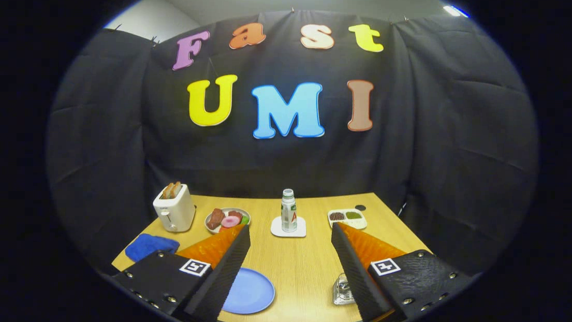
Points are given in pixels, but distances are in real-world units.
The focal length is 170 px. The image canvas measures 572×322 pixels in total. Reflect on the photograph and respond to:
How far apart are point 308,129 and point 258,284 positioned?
0.708 metres

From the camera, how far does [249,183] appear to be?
0.855m

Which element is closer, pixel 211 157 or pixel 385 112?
pixel 385 112

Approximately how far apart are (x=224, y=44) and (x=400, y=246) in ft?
4.222

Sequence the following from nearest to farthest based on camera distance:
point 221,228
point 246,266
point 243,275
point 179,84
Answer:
point 243,275
point 246,266
point 221,228
point 179,84

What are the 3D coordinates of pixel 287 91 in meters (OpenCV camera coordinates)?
(0.002, -0.354, 0.695)

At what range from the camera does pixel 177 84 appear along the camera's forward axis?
2.296 feet

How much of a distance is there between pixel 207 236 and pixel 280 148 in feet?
1.807

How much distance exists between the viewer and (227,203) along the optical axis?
84.1cm

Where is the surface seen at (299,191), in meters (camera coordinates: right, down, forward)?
(0.071, 0.181, 0.855)

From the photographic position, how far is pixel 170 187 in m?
0.613

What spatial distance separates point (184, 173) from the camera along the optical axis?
86.4cm

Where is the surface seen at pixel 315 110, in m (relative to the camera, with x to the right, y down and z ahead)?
(0.129, -0.257, 0.714)

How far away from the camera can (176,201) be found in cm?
54.8

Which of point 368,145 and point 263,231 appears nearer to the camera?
point 263,231

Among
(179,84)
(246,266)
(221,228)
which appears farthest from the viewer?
(179,84)

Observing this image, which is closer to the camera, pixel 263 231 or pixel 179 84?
pixel 263 231

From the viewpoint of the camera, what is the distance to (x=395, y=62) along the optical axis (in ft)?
1.934

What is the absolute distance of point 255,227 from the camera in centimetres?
64.6

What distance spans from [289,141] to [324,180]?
0.283 meters

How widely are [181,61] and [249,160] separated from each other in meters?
0.786

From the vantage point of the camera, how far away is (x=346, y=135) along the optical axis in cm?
74.4

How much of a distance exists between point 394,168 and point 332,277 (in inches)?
26.72
